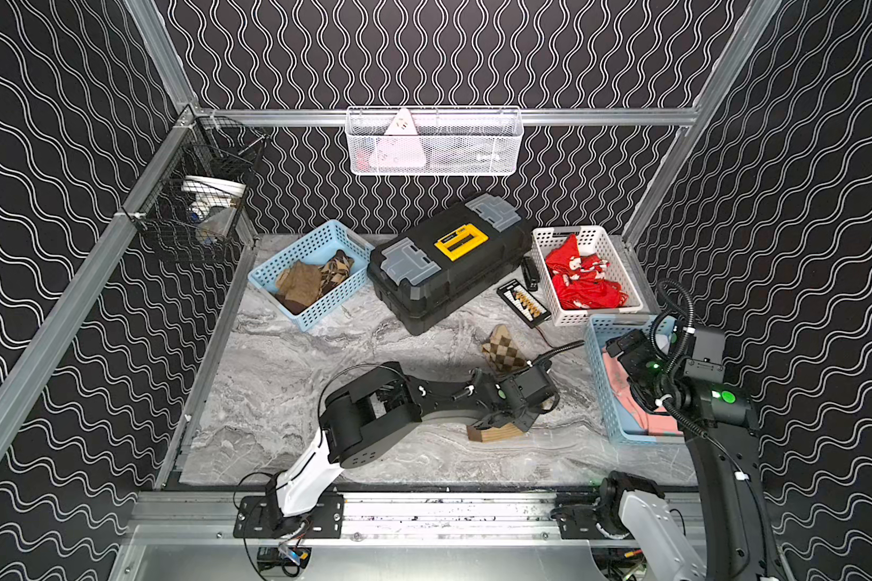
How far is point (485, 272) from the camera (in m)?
1.00
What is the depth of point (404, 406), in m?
0.50
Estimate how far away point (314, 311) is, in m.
0.99
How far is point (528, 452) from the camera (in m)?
0.84
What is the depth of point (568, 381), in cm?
93.7
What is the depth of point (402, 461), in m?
0.83
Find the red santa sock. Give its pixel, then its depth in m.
(566, 270), 1.034 m
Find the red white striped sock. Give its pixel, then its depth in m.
(582, 293), 1.001 m
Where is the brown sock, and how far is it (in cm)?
(297, 286), 100.5 cm
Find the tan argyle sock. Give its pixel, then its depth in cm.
(338, 269), 106.0 cm
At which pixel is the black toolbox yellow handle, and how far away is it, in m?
(409, 272), 0.909 m
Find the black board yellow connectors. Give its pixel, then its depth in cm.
(515, 294), 106.4 cm
